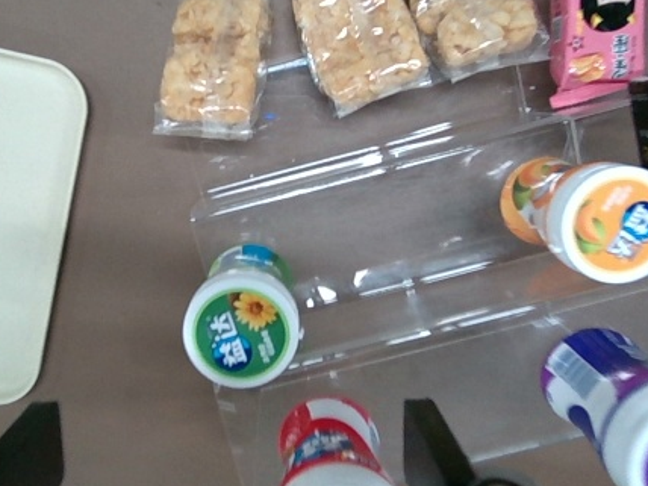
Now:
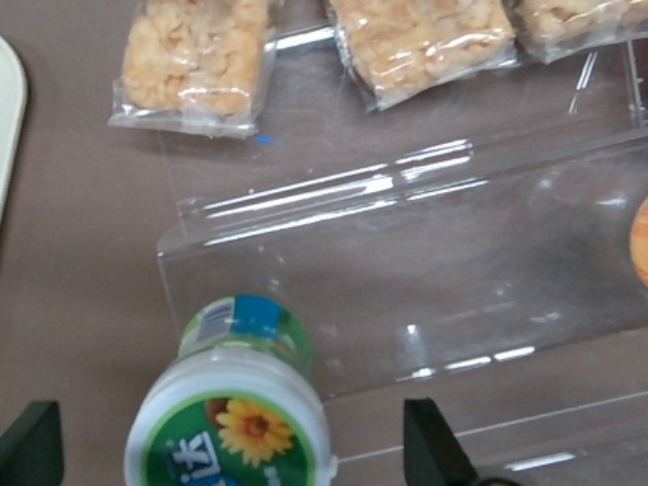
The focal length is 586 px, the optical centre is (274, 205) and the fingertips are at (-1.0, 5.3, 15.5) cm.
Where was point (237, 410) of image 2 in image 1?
[245, 299]
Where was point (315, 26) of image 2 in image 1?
[294, 57]
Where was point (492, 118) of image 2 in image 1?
[422, 119]
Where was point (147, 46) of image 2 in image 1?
[177, 77]
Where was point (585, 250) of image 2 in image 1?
[474, 210]
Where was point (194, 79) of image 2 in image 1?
[210, 100]
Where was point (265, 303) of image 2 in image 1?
[262, 249]
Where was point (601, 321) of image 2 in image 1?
[484, 256]
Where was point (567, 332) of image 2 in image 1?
[462, 264]
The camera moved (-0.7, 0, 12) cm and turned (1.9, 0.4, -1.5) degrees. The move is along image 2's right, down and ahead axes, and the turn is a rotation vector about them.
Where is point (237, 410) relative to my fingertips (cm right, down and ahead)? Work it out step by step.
Match in image 1: (245, 299)
Lens distortion: small
Corrected for the turn = (245, 299) rotated by (-1.9, -0.4, 1.5) degrees = (238, 318)
Shift in y = 318 - 410 = -92 px
Pixels from centre = 318 - 205 = 113 px
Depth = (focal length * move down - pixels from centre * move ahead) / shift = (586 * 0 - 113 * 12) / (-92) = (0 - 1356) / (-92) = -1356 / (-92) = 14.7 cm
Right of the camera = (x - centre x) * depth / focal length = (237 - 274) * 14.7 / 586 = -0.9 cm
Down from the camera = (y - centre y) * depth / focal length = (410 - 205) * 14.7 / 586 = 5.1 cm
Offset = (right, down, depth) - fingertips = (-0.9, 5.1, 14.7) - (-1.0, 5.3, 15.5) = (0.1, -0.2, -0.8) cm
Between the fingers? yes
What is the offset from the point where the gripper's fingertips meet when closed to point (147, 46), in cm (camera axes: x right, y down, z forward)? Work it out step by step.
Match in image 1: (177, 77)
Lens distortion: small
Corrected for the turn = (177, 77) rotated by (-1.9, -0.4, 1.5) degrees = (177, 95)
Shift in y = 95 - 46 = 49 px
Pixels from centre = 95 - 205 = -110 px
Depth = (focal length * move down - pixels from centre * move ahead) / shift = (586 * 0 - (-110) * 12) / 49 = (0 - (-1320)) / 49 = 1320 / 49 = 26.9 cm
Right of the camera = (x - centre x) * depth / focal length = (147 - 274) * 26.9 / 586 = -5.8 cm
Down from the camera = (y - centre y) * depth / focal length = (46 - 205) * 26.9 / 586 = -7.3 cm
Offset = (right, down, depth) - fingertips = (-5.8, -7.3, 26.9) - (-1.0, 5.3, 15.5) = (-4.8, -12.6, 11.4) cm
Between the fingers? no
